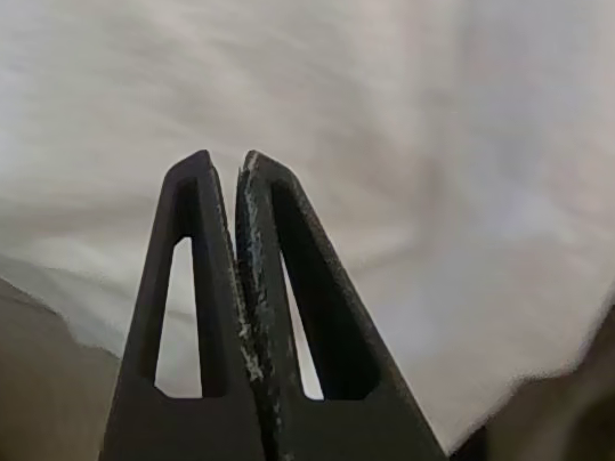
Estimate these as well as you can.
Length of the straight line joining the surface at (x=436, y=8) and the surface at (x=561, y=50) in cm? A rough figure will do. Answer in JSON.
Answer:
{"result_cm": 3}
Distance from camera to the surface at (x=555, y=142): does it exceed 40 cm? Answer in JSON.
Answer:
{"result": false}
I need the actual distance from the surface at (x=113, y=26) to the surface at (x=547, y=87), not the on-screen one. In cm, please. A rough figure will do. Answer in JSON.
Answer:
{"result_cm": 11}
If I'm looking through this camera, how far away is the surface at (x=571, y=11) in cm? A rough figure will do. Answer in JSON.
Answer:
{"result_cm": 16}
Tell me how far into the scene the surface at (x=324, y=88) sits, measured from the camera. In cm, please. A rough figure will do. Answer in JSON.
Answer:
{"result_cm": 20}
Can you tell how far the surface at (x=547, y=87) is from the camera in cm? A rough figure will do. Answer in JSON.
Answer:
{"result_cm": 17}
